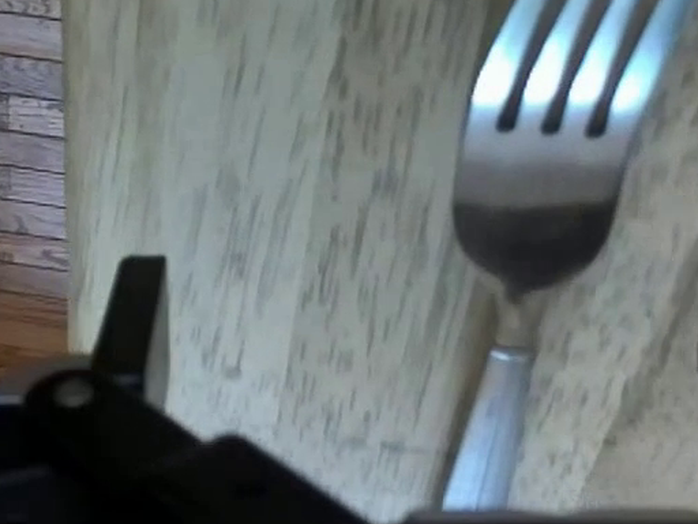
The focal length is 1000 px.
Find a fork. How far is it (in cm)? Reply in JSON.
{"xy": [558, 98], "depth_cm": 15.5}
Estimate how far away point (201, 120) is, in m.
0.17
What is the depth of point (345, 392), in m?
0.20
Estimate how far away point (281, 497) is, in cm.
9.0
